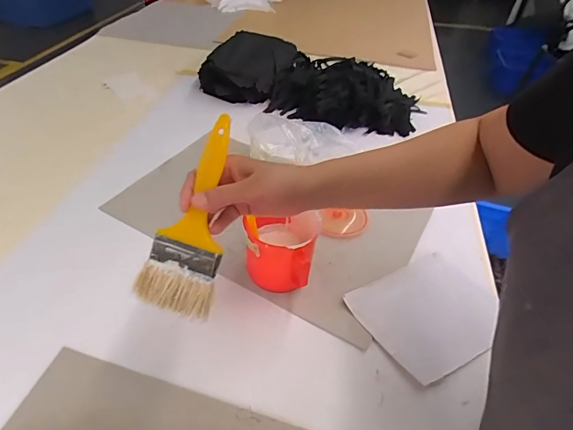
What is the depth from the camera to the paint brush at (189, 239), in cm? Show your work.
Edge pixels: (229, 115), (163, 309)
Actual size across the line of sight ≈ 20.0 cm
Apparent size = √((229 - 163)² + (309 - 115)²) = 205 px
Focal length ≈ 400 px
Distance from the camera = focal length · actual size / apparent size = 400 · 20.0 / 205 = 39.0 cm
